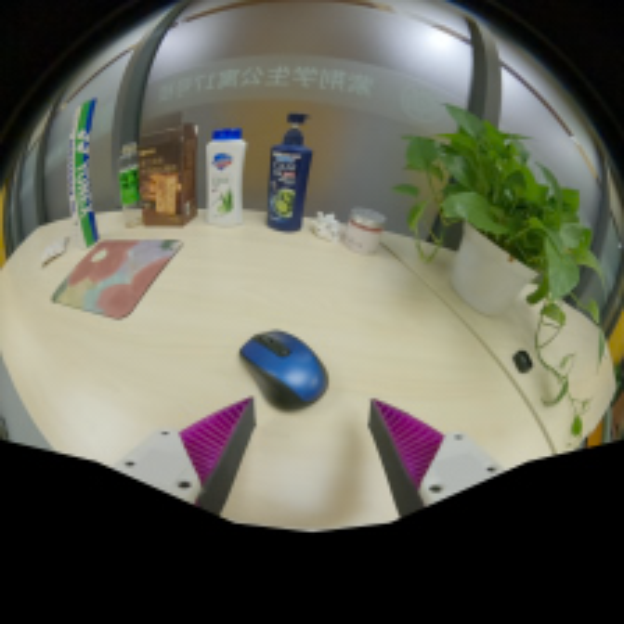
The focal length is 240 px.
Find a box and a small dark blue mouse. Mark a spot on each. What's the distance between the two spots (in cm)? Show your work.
Box: pixel (168, 160), depth: about 33.7 cm
Small dark blue mouse: pixel (288, 371), depth: about 20.3 cm
Offset in the image plane: about 42.9 cm
Depth offset = 33.7 - 20.3 = 13.4 cm
Distance = sqrt(offset in the image plane^2 + depth offset^2) = sqrt(42.9^2 + 13.4^2) = 44.9 cm
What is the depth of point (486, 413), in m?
0.22
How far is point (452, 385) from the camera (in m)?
0.25
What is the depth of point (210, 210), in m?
0.43
